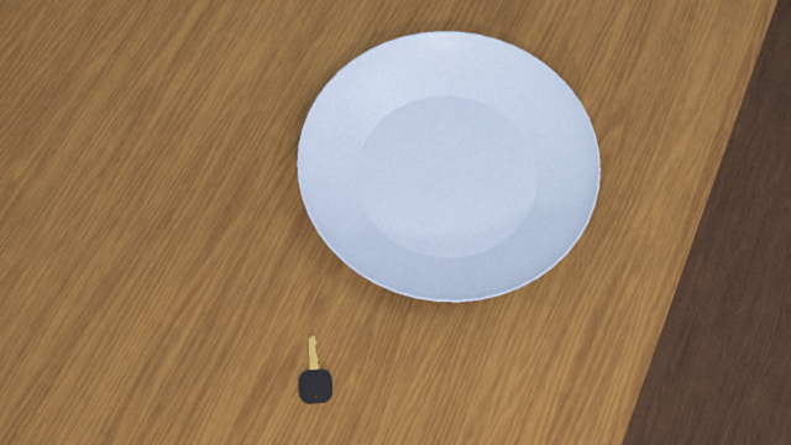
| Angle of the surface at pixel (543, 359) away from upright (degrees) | 90 |
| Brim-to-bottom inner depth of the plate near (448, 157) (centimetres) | 3 |
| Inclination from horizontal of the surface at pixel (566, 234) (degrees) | 38 |
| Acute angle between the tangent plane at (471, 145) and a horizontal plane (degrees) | 0 |
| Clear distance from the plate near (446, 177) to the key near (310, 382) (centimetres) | 6 |
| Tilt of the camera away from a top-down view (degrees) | 23 |
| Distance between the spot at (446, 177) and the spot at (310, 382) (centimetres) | 22 |
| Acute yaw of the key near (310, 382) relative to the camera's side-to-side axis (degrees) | 86 |
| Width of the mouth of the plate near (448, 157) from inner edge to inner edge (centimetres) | 26 |
